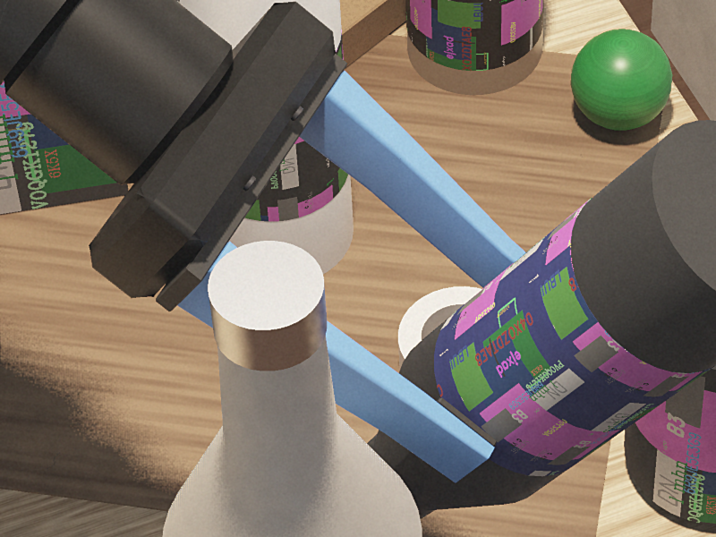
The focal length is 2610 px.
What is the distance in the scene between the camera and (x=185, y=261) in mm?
759

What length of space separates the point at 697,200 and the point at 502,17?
0.391m

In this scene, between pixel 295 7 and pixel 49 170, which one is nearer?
pixel 295 7

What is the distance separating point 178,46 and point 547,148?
0.366m

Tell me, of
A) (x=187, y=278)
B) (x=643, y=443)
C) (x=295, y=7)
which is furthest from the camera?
(x=643, y=443)

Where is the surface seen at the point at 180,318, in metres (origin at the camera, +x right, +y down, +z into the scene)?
(-0.072, 0.020, 1.054)

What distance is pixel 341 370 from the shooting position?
76.8 cm

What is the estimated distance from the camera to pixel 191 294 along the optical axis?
765mm

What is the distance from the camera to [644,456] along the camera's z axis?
968 millimetres

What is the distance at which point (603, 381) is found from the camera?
74.5cm

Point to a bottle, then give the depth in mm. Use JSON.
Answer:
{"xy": [578, 330], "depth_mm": 738}

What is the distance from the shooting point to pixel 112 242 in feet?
2.496

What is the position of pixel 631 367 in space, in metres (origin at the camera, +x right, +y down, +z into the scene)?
(0.077, 0.028, 0.737)

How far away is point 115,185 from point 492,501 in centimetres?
33.5

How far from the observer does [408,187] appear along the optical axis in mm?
820

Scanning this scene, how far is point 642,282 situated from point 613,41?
38.5 centimetres

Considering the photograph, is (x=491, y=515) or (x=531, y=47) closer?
(x=491, y=515)

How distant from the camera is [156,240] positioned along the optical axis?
75.1 cm
